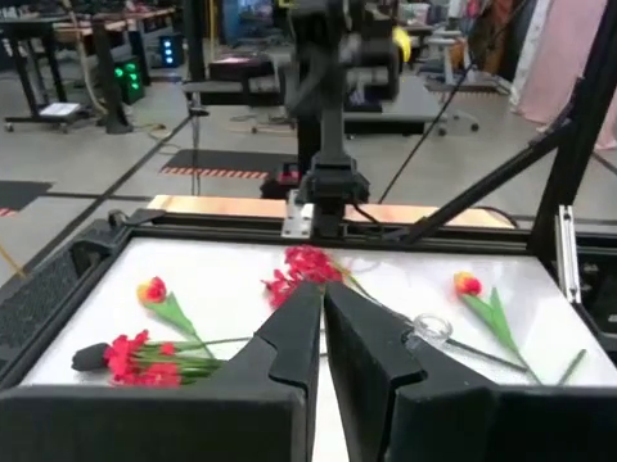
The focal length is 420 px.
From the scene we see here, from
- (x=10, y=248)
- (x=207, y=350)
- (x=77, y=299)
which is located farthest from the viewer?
(x=10, y=248)

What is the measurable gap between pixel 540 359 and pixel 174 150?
11.363 ft

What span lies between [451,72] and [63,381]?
4131mm

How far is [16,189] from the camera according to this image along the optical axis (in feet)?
9.39

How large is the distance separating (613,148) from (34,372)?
14.328 ft

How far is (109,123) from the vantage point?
397.4cm

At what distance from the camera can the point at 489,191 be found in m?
0.69

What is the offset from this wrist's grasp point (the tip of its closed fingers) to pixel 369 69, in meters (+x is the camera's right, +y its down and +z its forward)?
(0.062, -0.194, 0.346)

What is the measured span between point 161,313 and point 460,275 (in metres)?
0.45

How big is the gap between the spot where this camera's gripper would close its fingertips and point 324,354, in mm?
450

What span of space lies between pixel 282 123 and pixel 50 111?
234.9 centimetres

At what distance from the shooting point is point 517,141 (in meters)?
3.88

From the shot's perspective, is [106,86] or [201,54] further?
[106,86]

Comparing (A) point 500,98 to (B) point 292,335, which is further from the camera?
(A) point 500,98

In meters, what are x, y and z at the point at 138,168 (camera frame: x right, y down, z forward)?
(-1.351, -0.494, 3.221)

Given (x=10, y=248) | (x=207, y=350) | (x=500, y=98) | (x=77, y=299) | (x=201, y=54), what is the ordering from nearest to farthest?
(x=207, y=350), (x=77, y=299), (x=201, y=54), (x=10, y=248), (x=500, y=98)

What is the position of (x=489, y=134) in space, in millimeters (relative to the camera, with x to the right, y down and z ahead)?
(1714, -925, 4079)

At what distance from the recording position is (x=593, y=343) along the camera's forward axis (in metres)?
0.56

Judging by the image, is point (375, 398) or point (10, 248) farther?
point (10, 248)

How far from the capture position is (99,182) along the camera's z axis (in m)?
2.99

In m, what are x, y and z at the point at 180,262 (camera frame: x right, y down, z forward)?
(-0.219, 0.054, 0.700)

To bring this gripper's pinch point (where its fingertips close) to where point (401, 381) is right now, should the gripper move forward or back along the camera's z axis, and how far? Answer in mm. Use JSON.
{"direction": "back", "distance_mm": 49}

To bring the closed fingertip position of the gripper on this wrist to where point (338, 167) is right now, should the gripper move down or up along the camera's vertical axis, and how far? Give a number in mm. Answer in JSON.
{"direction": "up", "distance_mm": 125}

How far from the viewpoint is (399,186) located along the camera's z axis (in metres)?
3.03

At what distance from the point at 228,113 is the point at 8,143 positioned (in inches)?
83.39

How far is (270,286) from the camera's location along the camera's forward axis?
2.053 ft

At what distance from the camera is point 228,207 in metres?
0.86
